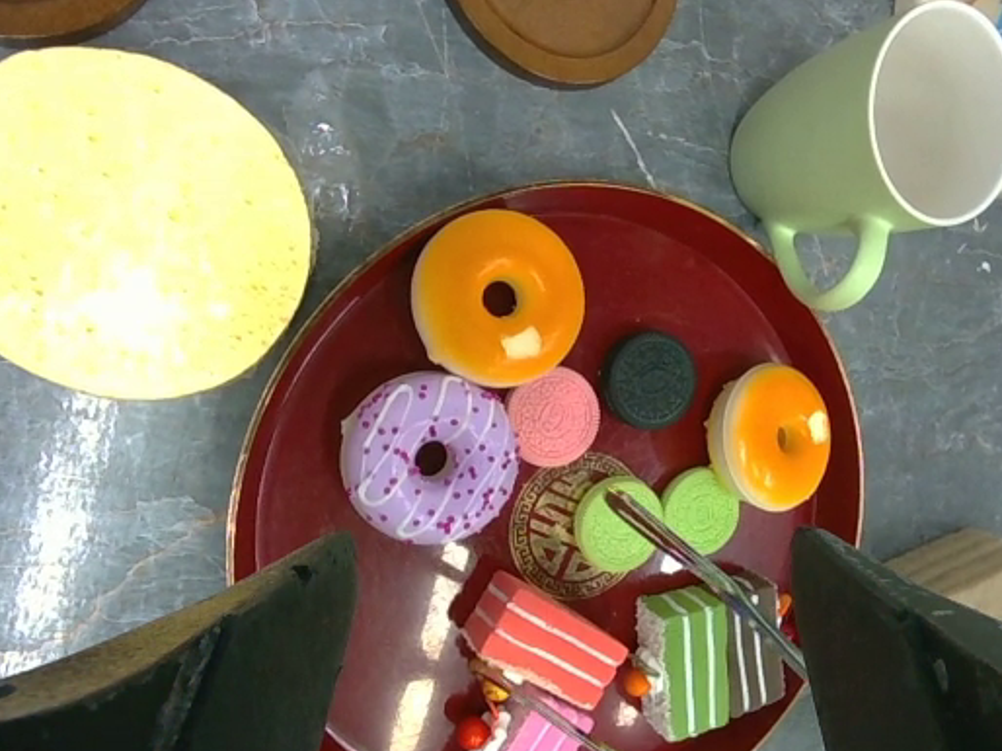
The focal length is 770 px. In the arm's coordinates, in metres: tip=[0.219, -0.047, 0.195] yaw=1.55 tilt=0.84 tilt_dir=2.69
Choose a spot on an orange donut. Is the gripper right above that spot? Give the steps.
Orange donut: pixel (498, 279)
Going straight down, the gripper lands at: (405, 455)
Offset right in the picture ≈ 0.038 m
Offset up in the picture ≈ 0.065 m
Picture right, in the arm's axes = (cos(yaw), sin(yaw)) = (cos(1.55), sin(1.55)) = (0.021, 1.000)
Picture up, in the arm's axes = (-sin(yaw), cos(yaw)) = (-1.000, 0.021)
Move = offset right · picture right + offset up · picture up = 0.038 · (0.021, 1.000) + 0.065 · (-1.000, 0.021) = (-0.064, 0.039) m
Goal = tip + move = (0.219, -0.047) + (-0.064, 0.039) = (0.155, -0.008) m
Distance to move = √((-0.064)² + 0.039²) = 0.075 m
Lined up (within 0.02 m)? 0.075 ≥ 0.02, so no
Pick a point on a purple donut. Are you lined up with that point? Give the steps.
Purple donut: pixel (427, 453)
Going straight down, the gripper lands at: (405, 455)
Offset right in the picture ≈ 0.013 m
Offset up in the picture ≈ -0.003 m
Picture right, in the arm's axes = (cos(yaw), sin(yaw)) = (cos(1.55), sin(1.55)) = (0.021, 1.000)
Picture up, in the arm's axes = (-sin(yaw), cos(yaw)) = (-1.000, 0.021)
Move = offset right · picture right + offset up · picture up = 0.013 · (0.021, 1.000) + (-0.003) · (-1.000, 0.021) = (0.003, 0.013) m
Goal = tip + move = (0.219, -0.047) + (0.003, 0.013) = (0.222, -0.034) m
Distance to move = √(0.003² + 0.013²) = 0.013 m
Lined up (within 0.02 m)? 0.013 < 0.02, so yes
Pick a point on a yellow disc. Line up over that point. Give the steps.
Yellow disc: pixel (129, 240)
Going straight down, the gripper lands at: (405, 455)
Offset right in the picture ≈ -0.085 m
Offset up in the picture ≈ 0.073 m
Picture right, in the arm's axes = (cos(yaw), sin(yaw)) = (cos(1.55), sin(1.55)) = (0.021, 1.000)
Picture up, in the arm's axes = (-sin(yaw), cos(yaw)) = (-1.000, 0.021)
Move = offset right · picture right + offset up · picture up = -0.085 · (0.021, 1.000) + 0.073 · (-1.000, 0.021) = (-0.075, -0.083) m
Goal = tip + move = (0.219, -0.047) + (-0.075, -0.083) = (0.144, -0.130) m
Distance to move = √((-0.075)² + (-0.083)²) = 0.112 m
Lined up already (within 0.02 m)? 0.112 ≥ 0.02, so no
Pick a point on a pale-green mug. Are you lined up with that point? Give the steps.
Pale-green mug: pixel (870, 121)
Going straight down, the gripper lands at: (405, 455)
Offset right in the picture ≈ 0.156 m
Offset up in the picture ≈ 0.119 m
Picture right, in the arm's axes = (cos(yaw), sin(yaw)) = (cos(1.55), sin(1.55)) = (0.021, 1.000)
Picture up, in the arm's axes = (-sin(yaw), cos(yaw)) = (-1.000, 0.021)
Move = offset right · picture right + offset up · picture up = 0.156 · (0.021, 1.000) + 0.119 · (-1.000, 0.021) = (-0.116, 0.158) m
Goal = tip + move = (0.219, -0.047) + (-0.116, 0.158) = (0.103, 0.111) m
Distance to move = √((-0.116)² + 0.158²) = 0.196 m
Lined up (within 0.02 m)? 0.196 ≥ 0.02, so no
